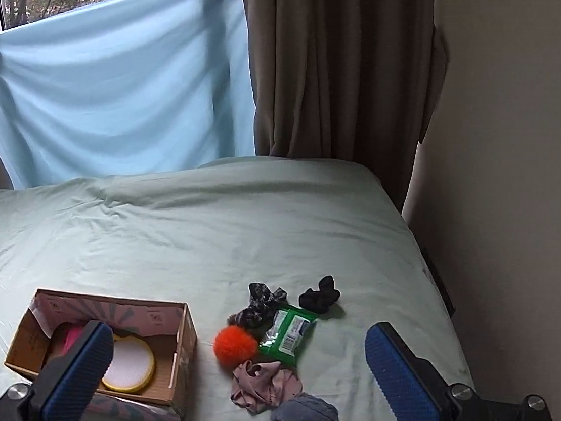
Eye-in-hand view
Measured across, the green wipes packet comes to 5.7 centimetres.
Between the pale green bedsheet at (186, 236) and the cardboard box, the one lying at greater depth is the pale green bedsheet.
